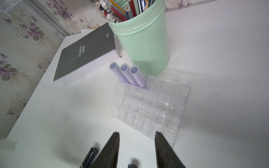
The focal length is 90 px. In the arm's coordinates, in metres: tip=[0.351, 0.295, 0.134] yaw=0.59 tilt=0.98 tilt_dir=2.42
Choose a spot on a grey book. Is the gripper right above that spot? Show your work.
Grey book: at (87, 54)
Where the gripper would land: (156, 135)
Offset right in the picture ≈ -0.219 m
Offset up in the picture ≈ 0.242 m
Picture right, in the arm's axes = (cos(yaw), sin(yaw)) = (cos(0.59), sin(0.59)) = (0.831, 0.556)
Picture up, in the arm's axes = (-sin(yaw), cos(yaw)) = (-0.556, 0.831)
Move = offset right × picture right + offset up × picture up = -0.219 × (0.831, 0.556) + 0.242 × (-0.556, 0.831) = (-0.317, 0.079) m
New position = tip + move = (0.351, 0.295) + (-0.317, 0.079) = (0.034, 0.374) m
Length of the move = √((-0.317)² + 0.079²) = 0.327 m
Lined up (within 0.02 m)? 0.327 ≥ 0.02, so no
